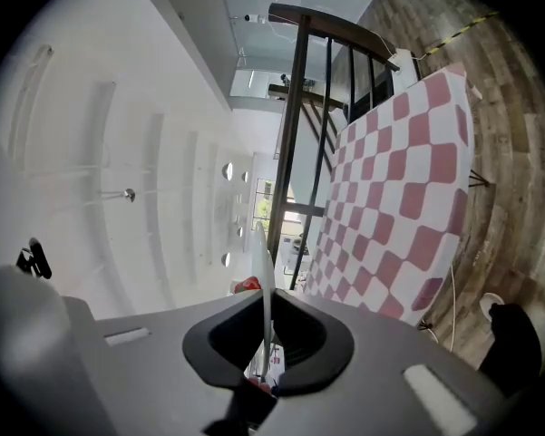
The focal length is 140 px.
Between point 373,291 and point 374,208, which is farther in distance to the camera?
point 374,208

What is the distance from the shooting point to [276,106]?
2730 millimetres

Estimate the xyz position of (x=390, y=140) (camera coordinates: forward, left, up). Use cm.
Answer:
(29.9, -34.7, 22.8)

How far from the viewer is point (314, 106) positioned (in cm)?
195.6

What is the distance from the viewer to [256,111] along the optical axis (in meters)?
2.79

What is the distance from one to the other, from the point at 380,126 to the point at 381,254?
0.41 meters

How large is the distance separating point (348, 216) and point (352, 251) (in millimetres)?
139

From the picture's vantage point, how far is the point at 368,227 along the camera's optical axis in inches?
15.10

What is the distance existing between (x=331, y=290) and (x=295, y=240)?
6.12m

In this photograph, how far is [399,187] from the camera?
10.87 inches

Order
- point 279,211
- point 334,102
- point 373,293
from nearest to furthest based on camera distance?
point 373,293, point 279,211, point 334,102

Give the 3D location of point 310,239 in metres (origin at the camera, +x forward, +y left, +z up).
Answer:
(2.224, -0.635, -0.363)

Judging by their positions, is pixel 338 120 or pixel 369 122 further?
pixel 338 120

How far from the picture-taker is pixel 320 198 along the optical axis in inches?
84.46

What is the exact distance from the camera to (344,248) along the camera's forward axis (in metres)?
0.50

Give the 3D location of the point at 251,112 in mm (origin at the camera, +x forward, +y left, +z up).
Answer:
(2829, 504, 2544)

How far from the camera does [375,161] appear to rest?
0.37 meters

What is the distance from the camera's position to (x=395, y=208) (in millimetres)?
285

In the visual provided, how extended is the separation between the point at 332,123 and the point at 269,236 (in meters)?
2.36

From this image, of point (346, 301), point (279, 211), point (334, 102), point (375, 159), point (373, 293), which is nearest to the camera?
point (373, 293)

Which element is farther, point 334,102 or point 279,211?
point 334,102

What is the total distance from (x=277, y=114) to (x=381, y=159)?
3.39 m

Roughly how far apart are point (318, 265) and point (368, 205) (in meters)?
0.42
